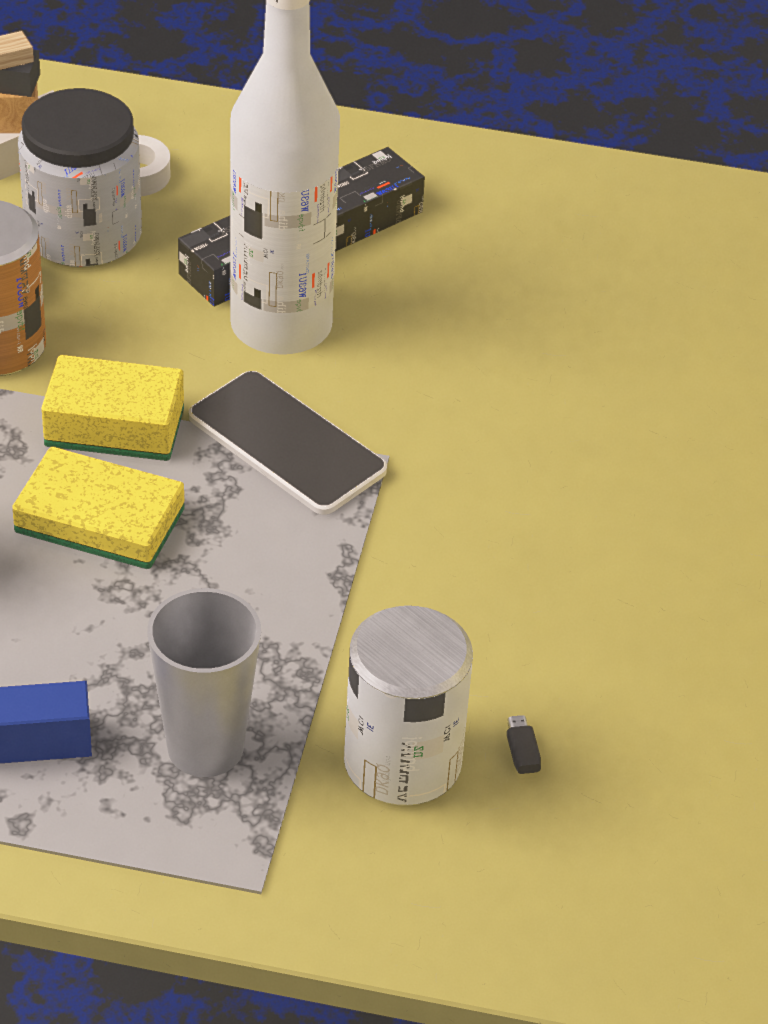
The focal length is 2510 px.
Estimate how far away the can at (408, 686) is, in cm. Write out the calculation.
Real size ≈ 12.5 cm
Endpoints: (403, 804), (413, 606)
Apparent size = √((413 - 403)² + (804 - 606)²) = 198 px
Distance from the camera = focal length · real size / apparent size = 2510 · 12.5 / 198 = 158.5 cm
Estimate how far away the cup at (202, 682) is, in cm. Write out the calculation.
Real size ≈ 5.8 cm
Endpoints: (156, 682), (253, 682)
Apparent size = 253 - 156 = 97 px
Distance from the camera = focal length · real size / apparent size = 2510 · 5.8 / 97 = 150.1 cm
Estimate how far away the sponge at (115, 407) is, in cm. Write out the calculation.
Real size ≈ 9.6 cm
Endpoints: (44, 399), (181, 415)
Apparent size = √((181 - 44)² + (415 - 399)²) = 138 px
Distance from the camera = focal length · real size / apparent size = 2510 · 9.6 / 138 = 174.6 cm
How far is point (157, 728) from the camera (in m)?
1.58
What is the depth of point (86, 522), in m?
1.67
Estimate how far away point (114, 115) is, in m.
1.86
